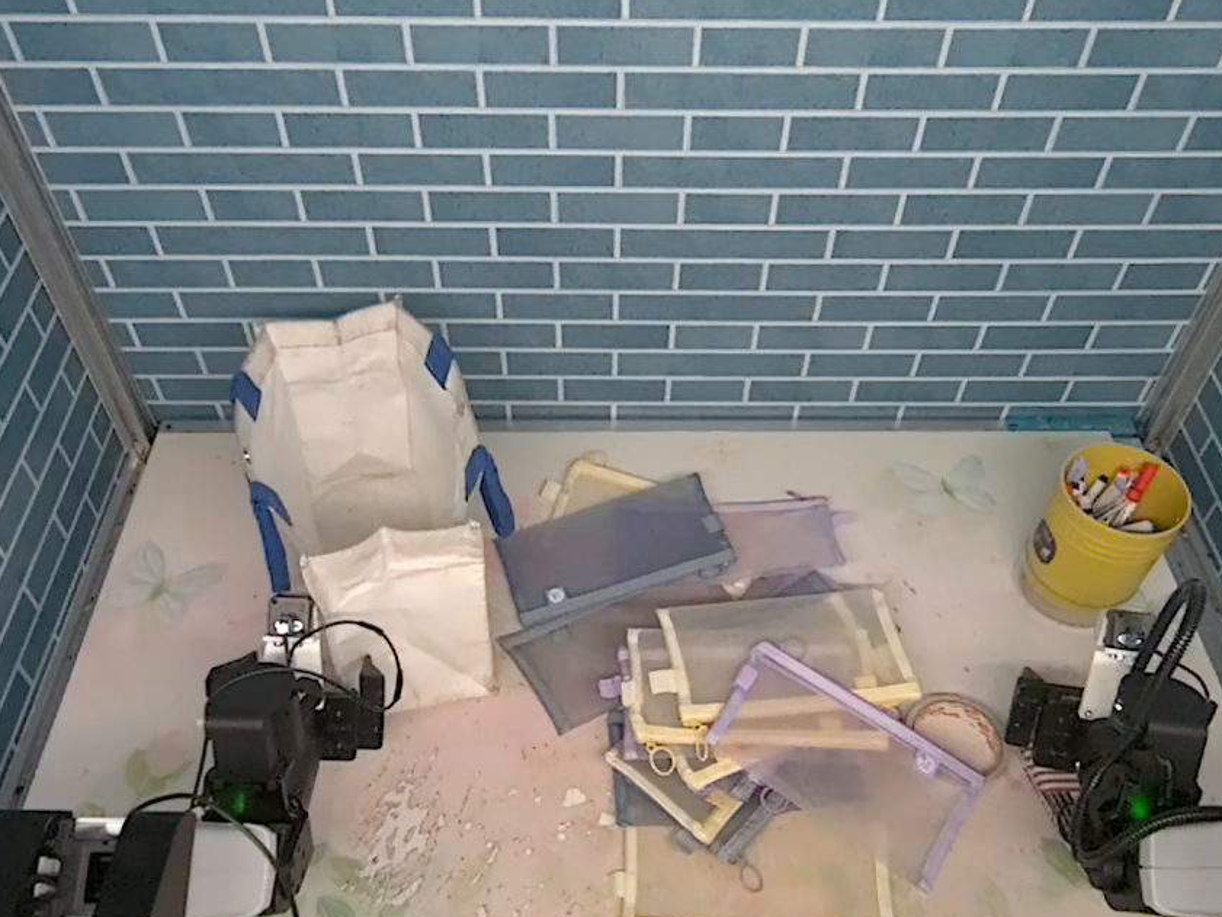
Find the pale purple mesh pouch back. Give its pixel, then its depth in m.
(804, 529), 1.126 m
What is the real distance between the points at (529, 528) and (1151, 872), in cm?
66.9
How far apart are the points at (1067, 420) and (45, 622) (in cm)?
115.3
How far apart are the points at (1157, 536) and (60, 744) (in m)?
1.010
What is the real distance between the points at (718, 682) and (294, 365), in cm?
49.8
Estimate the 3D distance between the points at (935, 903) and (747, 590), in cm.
33.0
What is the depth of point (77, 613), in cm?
113.0
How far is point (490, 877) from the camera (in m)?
0.900
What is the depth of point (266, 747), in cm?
73.0
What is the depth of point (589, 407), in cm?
126.0
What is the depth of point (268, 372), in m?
0.993
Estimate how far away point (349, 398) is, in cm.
105.1
